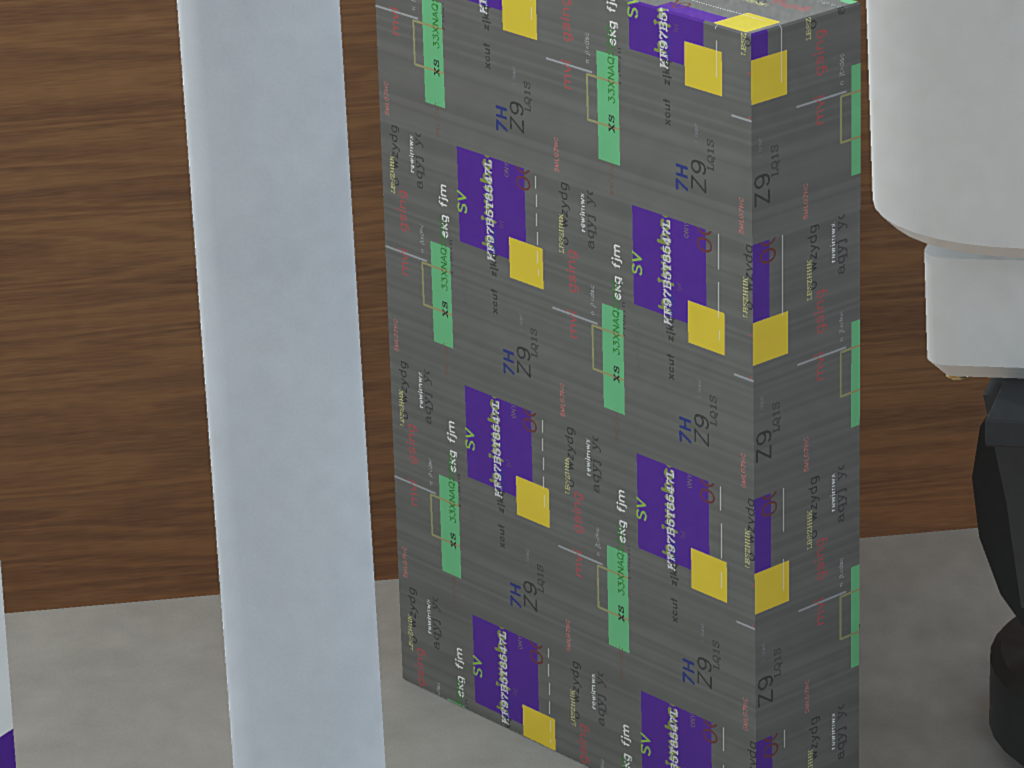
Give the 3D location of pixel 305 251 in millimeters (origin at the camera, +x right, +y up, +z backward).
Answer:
(-56, 36, -1180)

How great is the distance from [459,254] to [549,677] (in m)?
0.17

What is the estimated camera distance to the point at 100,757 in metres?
1.67

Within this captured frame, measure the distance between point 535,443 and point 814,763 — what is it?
158 mm

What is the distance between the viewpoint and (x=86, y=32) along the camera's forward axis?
70.59 inches

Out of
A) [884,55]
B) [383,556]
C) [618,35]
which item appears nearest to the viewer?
[884,55]

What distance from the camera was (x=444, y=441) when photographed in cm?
166.6

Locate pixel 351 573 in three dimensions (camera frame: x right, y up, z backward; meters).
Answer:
(-0.045, -0.053, -1.218)

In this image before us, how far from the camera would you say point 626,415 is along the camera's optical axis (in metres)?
1.58

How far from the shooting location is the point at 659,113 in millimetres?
1520

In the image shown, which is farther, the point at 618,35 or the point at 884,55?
the point at 618,35

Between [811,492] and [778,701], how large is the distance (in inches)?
3.12

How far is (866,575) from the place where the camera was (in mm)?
1811

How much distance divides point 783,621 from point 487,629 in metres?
0.16

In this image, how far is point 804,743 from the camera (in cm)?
159.0

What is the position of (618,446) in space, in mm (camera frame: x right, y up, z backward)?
(39, -23, -1587)

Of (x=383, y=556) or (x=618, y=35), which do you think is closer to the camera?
(x=618, y=35)

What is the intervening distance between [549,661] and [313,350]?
1.581ft

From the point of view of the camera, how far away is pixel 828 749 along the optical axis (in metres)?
1.60

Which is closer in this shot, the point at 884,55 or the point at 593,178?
the point at 884,55

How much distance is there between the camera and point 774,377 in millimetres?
1527

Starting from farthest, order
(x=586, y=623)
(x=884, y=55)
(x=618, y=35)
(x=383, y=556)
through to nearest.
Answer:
1. (x=383, y=556)
2. (x=586, y=623)
3. (x=618, y=35)
4. (x=884, y=55)

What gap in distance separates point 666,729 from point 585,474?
10.0 cm
